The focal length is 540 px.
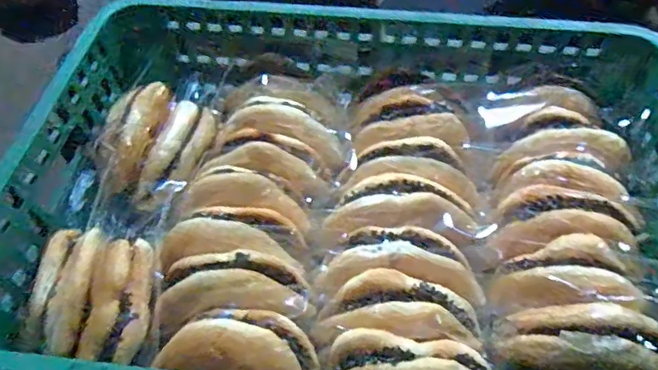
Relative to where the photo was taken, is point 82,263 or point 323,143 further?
point 323,143

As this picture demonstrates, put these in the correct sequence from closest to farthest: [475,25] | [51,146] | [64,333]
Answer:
[64,333], [51,146], [475,25]

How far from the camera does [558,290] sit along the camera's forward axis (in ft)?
1.538

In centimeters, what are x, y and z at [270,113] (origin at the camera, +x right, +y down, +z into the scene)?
(-6.2, -7.7, 58.7)

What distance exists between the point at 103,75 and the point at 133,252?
0.218 metres

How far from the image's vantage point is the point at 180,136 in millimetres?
584

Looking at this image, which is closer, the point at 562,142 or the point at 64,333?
the point at 64,333

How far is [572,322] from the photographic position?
0.442 m

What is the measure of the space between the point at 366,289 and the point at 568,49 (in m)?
0.343

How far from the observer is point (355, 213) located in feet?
1.703

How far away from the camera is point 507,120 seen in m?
0.590

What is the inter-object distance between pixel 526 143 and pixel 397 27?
0.189 meters

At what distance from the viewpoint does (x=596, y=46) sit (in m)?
0.576

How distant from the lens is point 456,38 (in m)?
0.595

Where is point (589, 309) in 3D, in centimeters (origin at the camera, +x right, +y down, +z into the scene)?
(21.2, 10.1, 43.6)

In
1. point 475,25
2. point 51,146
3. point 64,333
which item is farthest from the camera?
point 475,25

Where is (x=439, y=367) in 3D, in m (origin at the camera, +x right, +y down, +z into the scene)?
(0.084, 0.138, 0.408)

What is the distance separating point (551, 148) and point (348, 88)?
23.1cm

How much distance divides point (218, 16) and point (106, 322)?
35.1 cm

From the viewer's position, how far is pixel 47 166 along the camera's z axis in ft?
1.714

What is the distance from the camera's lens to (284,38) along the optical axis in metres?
0.617

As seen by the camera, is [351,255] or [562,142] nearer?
[351,255]

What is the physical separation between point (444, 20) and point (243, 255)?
0.330 metres
